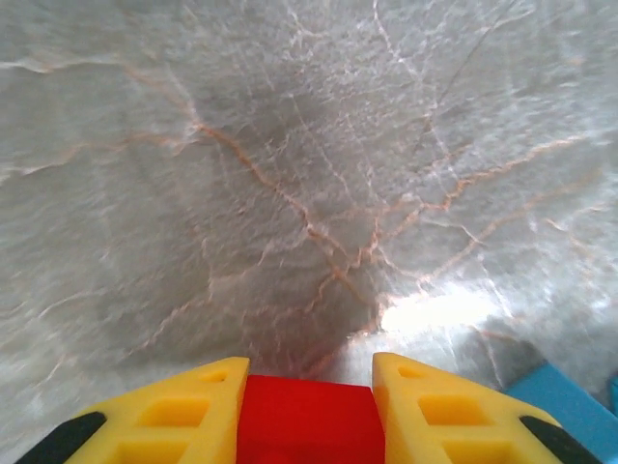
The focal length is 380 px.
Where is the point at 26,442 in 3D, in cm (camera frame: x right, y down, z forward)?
(-7.6, 5.7, 10.3)

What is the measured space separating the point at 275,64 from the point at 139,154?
0.037m

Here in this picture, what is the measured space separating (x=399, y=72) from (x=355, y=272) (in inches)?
1.97

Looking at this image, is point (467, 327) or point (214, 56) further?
point (467, 327)

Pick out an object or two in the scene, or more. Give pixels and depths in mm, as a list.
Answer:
- red lego (305, 423): 79 mm

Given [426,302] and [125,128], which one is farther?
[426,302]

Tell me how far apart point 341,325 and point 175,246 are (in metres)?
0.049

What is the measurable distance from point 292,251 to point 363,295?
0.077 feet

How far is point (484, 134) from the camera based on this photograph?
0.310 ft

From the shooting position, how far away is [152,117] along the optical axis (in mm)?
85

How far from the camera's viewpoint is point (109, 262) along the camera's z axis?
93 millimetres

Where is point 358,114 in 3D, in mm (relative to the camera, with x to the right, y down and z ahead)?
(13, -28, 90)

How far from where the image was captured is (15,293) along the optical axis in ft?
0.302

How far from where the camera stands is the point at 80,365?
0.099 meters

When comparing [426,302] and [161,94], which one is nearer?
[161,94]

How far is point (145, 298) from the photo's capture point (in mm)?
96

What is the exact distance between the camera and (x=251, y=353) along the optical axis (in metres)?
0.104

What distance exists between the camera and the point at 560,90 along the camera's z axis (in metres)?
0.094
